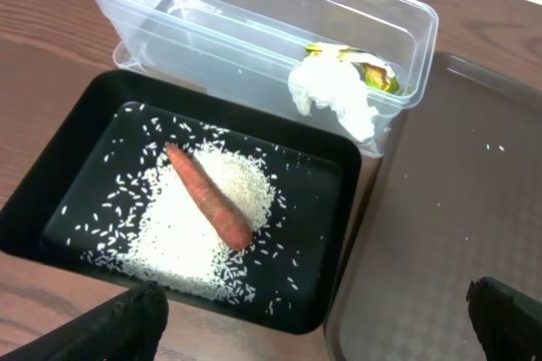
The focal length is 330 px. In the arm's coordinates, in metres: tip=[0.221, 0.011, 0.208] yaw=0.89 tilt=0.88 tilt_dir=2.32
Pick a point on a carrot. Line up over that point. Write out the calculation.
Carrot: at (225, 216)
Where the gripper would land: (271, 312)
Offset right in the picture ≈ -0.049 m
Offset up in the picture ≈ 0.079 m
Picture right, in the arm's axes = (cos(yaw), sin(yaw)) = (cos(0.89), sin(0.89)) = (0.629, 0.777)
Picture up, in the arm's axes = (-sin(yaw), cos(yaw)) = (-0.777, 0.629)
Move = offset right · picture right + offset up · picture up = -0.049 · (0.629, 0.777) + 0.079 · (-0.777, 0.629) = (-0.092, 0.012) m
Target = tip + move = (0.221, 0.011) + (-0.092, 0.012) = (0.129, 0.023) m
Distance to move = √((-0.092)² + 0.012²) = 0.093 m
Lined up already (within 0.02 m)? 0.093 ≥ 0.02, so no
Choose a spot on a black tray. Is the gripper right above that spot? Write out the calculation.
Black tray: at (68, 181)
Where the gripper would land: (271, 312)
Offset right in the picture ≈ -0.200 m
Offset up in the picture ≈ 0.112 m
Picture right, in the arm's axes = (cos(yaw), sin(yaw)) = (cos(0.89), sin(0.89)) = (0.629, 0.777)
Picture up, in the arm's axes = (-sin(yaw), cos(yaw)) = (-0.777, 0.629)
Move = offset right · picture right + offset up · picture up = -0.200 · (0.629, 0.777) + 0.112 · (-0.777, 0.629) = (-0.213, -0.085) m
Target = tip + move = (0.221, 0.011) + (-0.213, -0.085) = (0.008, -0.074) m
Distance to move = √((-0.213)² + (-0.085)²) = 0.229 m
Lined up (within 0.02 m)? 0.229 ≥ 0.02, so no
